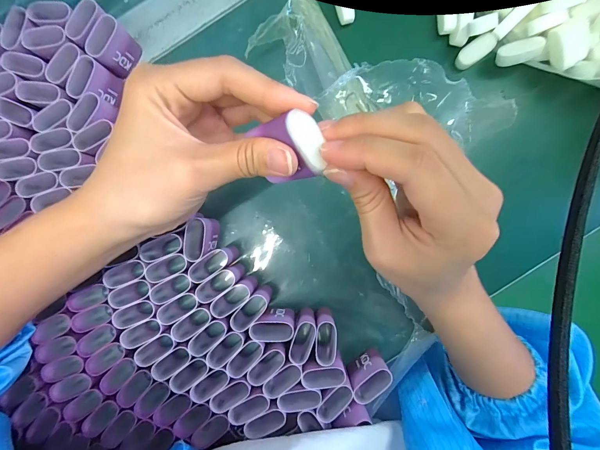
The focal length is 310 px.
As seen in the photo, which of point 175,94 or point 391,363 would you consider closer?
point 175,94

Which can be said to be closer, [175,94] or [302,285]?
[175,94]

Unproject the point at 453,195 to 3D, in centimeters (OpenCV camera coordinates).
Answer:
(6.5, -1.3, 13.0)

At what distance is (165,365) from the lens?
10.18 inches

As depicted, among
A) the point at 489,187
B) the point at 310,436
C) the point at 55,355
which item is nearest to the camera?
the point at 489,187

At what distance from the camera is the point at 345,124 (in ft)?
0.469

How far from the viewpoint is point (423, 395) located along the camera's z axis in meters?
0.246

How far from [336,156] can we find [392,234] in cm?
5.1

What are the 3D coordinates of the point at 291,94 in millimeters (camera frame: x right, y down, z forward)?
(-4, -60, 142)

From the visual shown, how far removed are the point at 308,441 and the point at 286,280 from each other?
12.4 centimetres

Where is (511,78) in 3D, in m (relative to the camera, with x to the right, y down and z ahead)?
(0.191, -0.133, 0.279)

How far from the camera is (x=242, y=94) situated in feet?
0.473

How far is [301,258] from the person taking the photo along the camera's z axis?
0.951 feet

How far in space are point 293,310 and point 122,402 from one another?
0.506ft

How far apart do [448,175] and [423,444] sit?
19.1cm

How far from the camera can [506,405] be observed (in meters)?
0.229

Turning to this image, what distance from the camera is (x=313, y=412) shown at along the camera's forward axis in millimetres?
241

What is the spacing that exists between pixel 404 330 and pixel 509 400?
3.37 inches

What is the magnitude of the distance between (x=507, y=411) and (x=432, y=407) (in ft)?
0.175

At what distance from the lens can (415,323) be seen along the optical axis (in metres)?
0.267

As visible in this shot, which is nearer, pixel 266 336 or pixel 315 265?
pixel 266 336

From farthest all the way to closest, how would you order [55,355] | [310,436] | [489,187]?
1. [55,355]
2. [310,436]
3. [489,187]

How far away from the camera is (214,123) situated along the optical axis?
0.178 meters
